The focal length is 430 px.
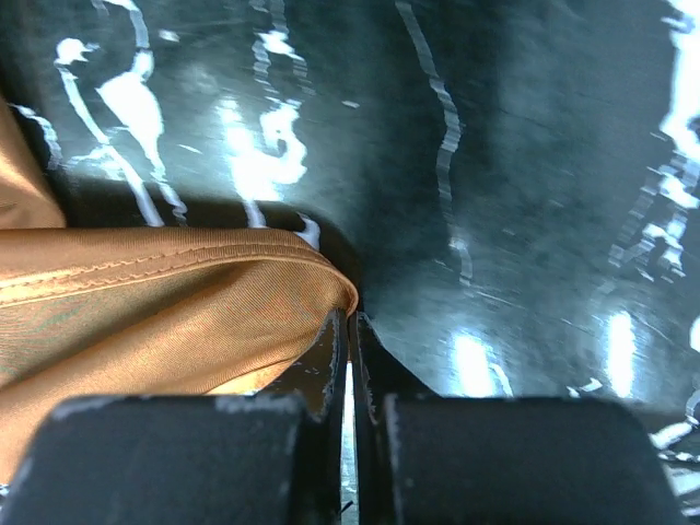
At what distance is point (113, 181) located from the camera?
13.4cm

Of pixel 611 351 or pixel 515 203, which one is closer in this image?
pixel 515 203

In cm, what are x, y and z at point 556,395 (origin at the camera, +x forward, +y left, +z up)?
(16.7, -7.9, -5.0)

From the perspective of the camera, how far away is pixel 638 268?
13.3 centimetres

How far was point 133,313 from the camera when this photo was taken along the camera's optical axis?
5.61 inches

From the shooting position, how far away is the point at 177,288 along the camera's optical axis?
0.454 ft

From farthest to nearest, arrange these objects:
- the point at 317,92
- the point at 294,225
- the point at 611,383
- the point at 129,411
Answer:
the point at 611,383 > the point at 294,225 > the point at 317,92 > the point at 129,411

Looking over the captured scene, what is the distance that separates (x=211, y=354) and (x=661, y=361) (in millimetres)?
159

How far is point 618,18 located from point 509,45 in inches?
1.00

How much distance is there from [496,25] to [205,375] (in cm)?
14.3

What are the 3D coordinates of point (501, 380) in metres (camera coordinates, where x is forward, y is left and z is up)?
(0.161, -0.055, -0.043)

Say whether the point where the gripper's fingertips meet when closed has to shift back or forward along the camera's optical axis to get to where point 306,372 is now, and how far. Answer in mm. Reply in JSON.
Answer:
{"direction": "back", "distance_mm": 59}

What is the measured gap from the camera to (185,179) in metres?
0.131

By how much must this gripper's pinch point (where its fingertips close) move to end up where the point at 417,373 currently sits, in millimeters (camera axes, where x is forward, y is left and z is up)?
(14, -26, -21)

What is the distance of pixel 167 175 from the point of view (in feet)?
0.430

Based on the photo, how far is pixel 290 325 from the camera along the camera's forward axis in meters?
0.149

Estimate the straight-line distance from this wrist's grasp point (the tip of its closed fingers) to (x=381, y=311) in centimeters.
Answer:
1.2

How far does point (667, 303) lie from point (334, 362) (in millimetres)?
115

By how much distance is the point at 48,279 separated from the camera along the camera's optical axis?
11.8 centimetres

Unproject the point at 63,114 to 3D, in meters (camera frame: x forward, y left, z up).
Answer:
(0.124, 0.085, 0.045)

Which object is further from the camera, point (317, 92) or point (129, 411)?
point (317, 92)

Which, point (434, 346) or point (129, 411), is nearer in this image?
point (129, 411)

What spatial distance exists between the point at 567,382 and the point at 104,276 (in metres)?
0.160

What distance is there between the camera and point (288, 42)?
0.110 metres

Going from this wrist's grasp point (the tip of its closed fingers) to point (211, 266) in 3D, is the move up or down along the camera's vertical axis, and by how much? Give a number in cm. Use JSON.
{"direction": "up", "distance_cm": 2.0}

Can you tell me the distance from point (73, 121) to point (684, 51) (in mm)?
165

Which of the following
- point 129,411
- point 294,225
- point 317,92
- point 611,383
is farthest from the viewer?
point 611,383
